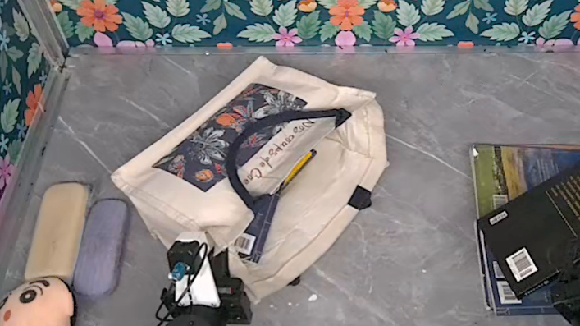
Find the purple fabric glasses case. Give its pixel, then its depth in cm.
(105, 225), 94.7 cm
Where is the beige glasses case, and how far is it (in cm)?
(54, 245), 91.3 cm
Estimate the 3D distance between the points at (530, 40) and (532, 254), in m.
0.610
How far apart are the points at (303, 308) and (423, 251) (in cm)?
20.8
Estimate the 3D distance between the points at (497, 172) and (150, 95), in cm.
65.5
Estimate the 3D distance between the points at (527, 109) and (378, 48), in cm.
32.5
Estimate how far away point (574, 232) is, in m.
0.759
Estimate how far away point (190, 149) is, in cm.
91.6
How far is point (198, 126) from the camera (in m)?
0.978
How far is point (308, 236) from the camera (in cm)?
95.7
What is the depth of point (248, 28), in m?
1.221
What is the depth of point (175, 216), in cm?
81.6
